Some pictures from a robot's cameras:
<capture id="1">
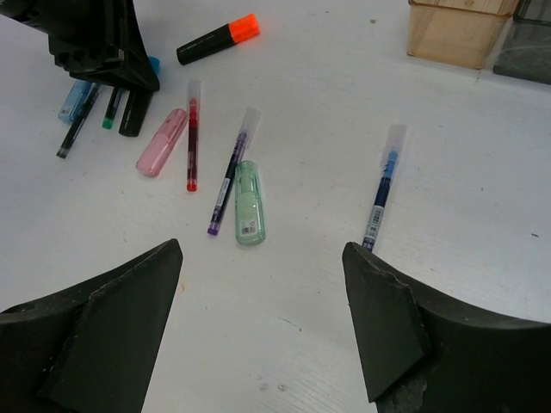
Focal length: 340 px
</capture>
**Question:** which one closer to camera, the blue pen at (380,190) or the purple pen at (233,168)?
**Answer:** the blue pen

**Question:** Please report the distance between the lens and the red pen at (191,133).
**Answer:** 37 cm

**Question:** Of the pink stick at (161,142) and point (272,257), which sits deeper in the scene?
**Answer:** the pink stick at (161,142)

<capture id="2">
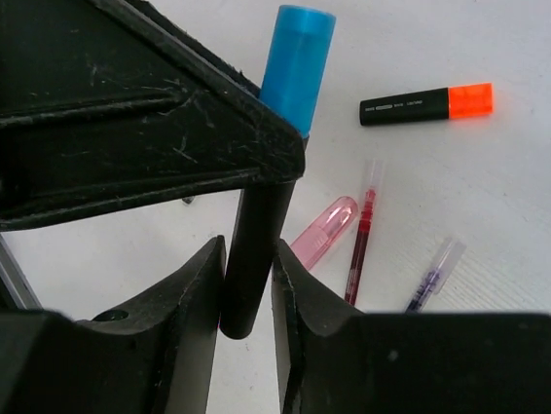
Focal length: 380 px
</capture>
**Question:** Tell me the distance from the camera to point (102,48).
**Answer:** 8 cm

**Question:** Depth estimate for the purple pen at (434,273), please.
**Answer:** 29 cm

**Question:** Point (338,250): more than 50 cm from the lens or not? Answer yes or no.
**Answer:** no

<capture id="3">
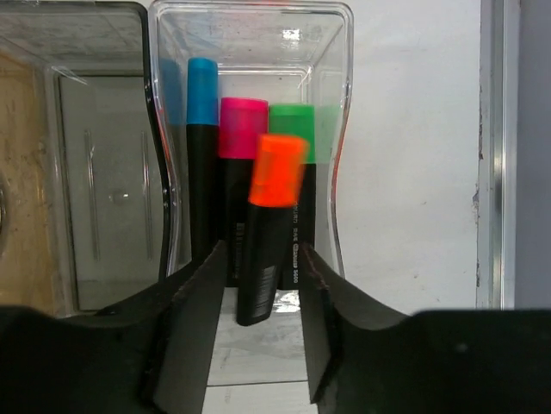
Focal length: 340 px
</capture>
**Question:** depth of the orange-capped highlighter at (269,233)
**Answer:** 18 cm

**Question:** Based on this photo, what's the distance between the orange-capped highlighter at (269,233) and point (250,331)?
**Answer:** 8 cm

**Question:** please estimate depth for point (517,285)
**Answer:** 24 cm

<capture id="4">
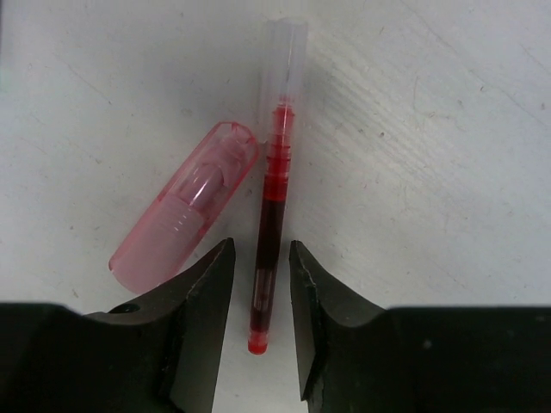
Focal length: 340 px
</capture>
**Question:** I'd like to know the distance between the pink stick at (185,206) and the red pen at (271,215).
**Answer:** 3 cm

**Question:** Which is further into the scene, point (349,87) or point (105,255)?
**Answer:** point (105,255)

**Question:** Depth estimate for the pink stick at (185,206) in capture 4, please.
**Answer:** 14 cm

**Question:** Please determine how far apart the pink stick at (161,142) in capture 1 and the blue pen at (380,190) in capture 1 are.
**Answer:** 24 cm

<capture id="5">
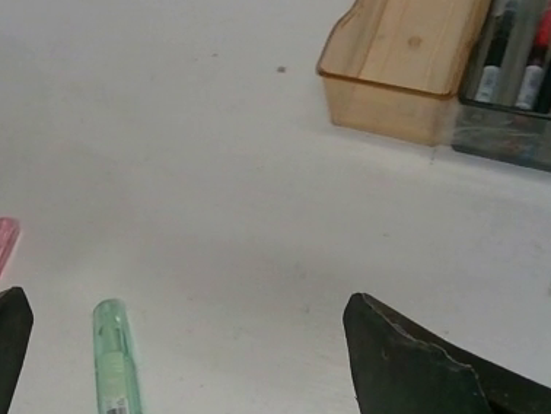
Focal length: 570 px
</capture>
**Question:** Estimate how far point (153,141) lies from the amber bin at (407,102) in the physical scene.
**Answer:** 19 cm

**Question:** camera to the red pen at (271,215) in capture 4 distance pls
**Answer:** 14 cm

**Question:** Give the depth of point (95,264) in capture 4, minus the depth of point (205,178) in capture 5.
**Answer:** -25 cm

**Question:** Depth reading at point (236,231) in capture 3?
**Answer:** 19 cm

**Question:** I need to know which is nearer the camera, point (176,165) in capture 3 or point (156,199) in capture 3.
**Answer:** point (176,165) in capture 3

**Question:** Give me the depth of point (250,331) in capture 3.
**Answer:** 21 cm

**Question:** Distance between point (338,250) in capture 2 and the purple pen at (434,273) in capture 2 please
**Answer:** 8 cm

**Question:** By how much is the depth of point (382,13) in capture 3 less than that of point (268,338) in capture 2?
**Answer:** 14 cm

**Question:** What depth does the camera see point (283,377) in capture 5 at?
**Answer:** 35 cm

